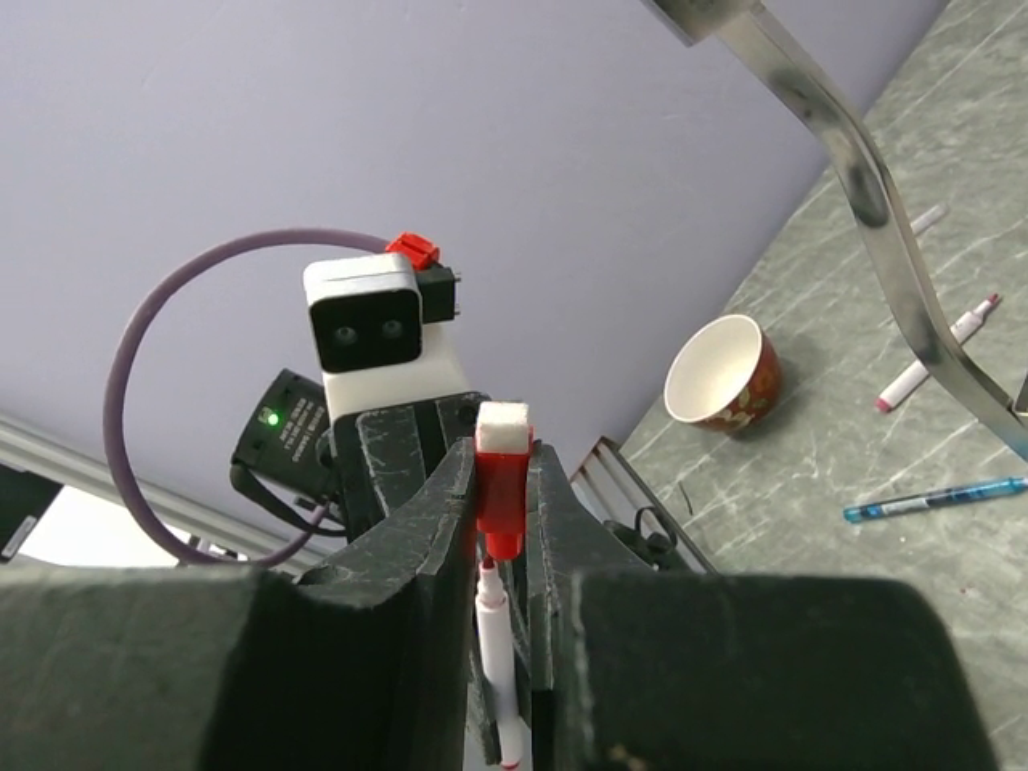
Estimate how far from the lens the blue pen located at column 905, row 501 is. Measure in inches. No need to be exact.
around 17in
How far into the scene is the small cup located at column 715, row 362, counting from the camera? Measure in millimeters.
around 633mm
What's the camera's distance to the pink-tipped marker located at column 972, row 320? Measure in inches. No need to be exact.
around 18in
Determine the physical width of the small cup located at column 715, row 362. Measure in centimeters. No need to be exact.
around 12cm
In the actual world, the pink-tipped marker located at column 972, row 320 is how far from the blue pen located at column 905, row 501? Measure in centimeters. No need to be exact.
around 15cm
